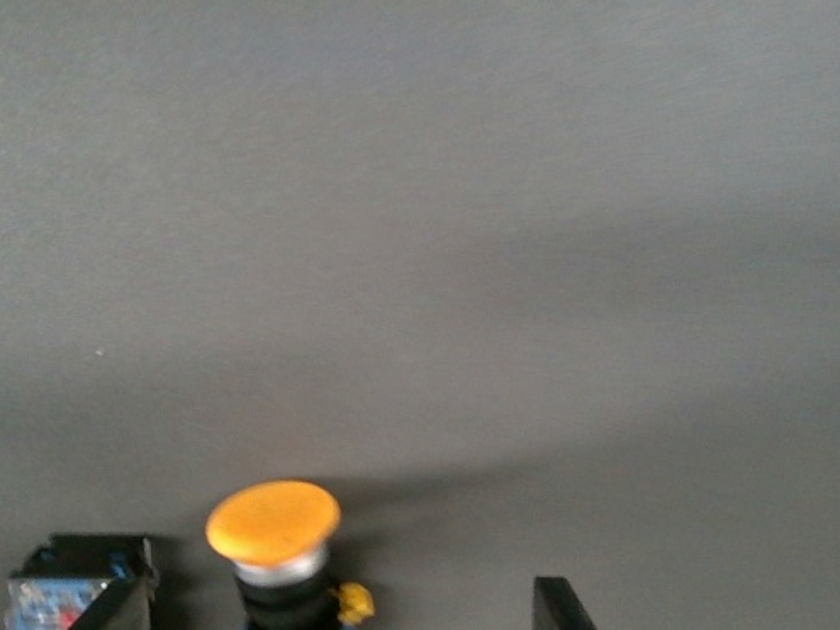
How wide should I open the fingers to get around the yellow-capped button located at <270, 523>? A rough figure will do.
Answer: About 4 centimeters.
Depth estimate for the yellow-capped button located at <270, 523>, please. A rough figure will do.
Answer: About 20 centimeters.
